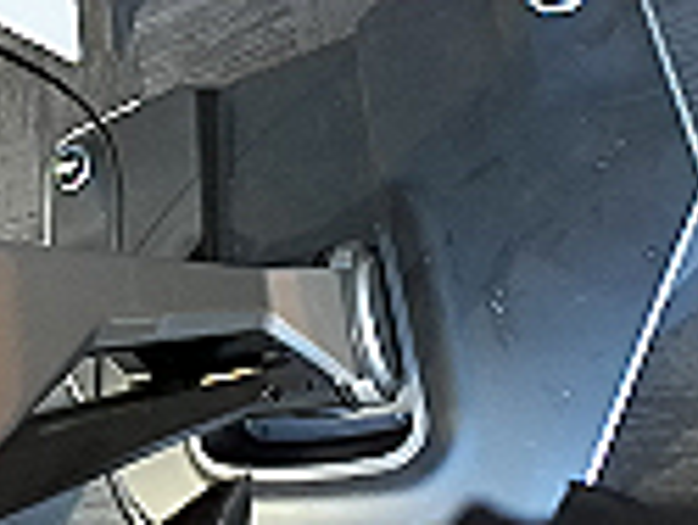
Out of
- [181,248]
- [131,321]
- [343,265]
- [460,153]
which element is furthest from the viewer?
[181,248]

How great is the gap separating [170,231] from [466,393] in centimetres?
33.4

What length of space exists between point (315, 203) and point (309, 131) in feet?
0.28

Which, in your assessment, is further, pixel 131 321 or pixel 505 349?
pixel 505 349

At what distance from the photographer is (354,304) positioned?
0.33 metres

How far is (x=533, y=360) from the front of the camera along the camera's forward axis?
1.206ft

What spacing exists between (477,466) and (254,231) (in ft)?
0.98

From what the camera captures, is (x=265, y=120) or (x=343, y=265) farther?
(x=265, y=120)

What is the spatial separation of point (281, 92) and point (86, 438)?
0.46 metres

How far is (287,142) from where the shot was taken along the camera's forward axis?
0.52 metres

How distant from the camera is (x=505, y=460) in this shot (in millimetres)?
361

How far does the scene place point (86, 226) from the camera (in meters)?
0.55

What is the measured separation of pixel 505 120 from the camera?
0.41 m

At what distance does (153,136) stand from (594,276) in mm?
462

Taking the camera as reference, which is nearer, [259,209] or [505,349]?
[505,349]

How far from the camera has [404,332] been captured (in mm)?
369

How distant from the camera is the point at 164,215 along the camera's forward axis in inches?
20.15

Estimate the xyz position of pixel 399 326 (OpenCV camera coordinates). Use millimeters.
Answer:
(37, 49, 370)

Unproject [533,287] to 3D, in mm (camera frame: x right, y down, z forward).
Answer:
(139, 19, 377)

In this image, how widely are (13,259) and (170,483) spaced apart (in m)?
0.39

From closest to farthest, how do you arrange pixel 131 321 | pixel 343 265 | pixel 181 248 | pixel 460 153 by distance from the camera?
pixel 131 321, pixel 343 265, pixel 460 153, pixel 181 248

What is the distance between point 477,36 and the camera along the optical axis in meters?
0.43

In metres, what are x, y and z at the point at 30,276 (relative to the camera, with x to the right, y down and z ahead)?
(-0.091, 0.004, 0.133)
